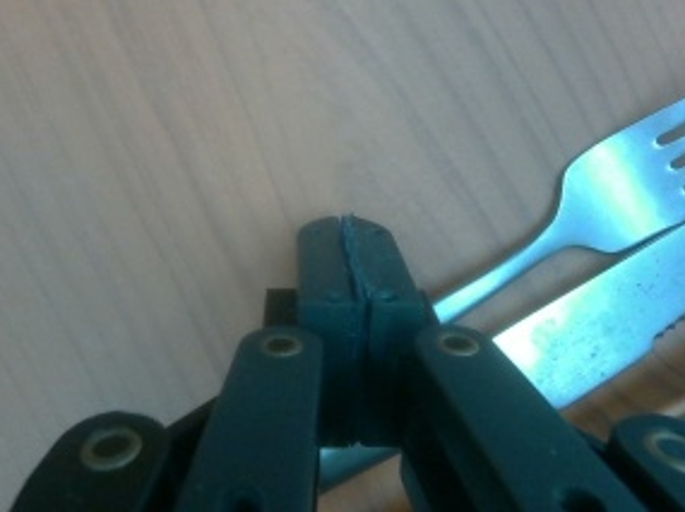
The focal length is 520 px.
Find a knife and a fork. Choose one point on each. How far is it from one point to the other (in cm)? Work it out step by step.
Knife: at (587, 335), depth ≈ 11.1 cm
Fork: at (642, 186), depth ≈ 11.2 cm
Difference across the image ≈ 3.4 cm
Depth difference = 11.2 − 11.1 = 0.1 cm
Total distance = √(difference across the image² + depth difference²) = √(3.4² + 0.1²) = 3.4 cm
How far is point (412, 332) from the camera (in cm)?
7.6
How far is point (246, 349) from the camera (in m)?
0.069
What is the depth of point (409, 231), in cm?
11.3
